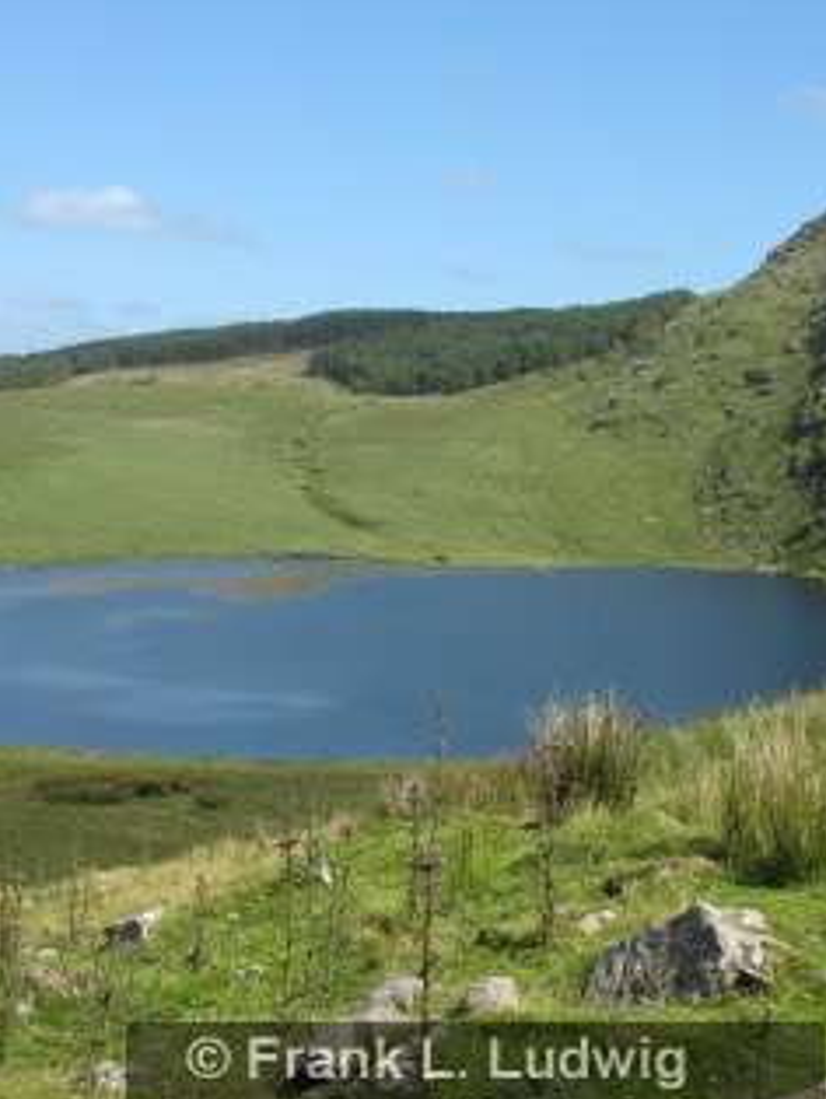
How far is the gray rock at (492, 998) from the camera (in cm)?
899.2
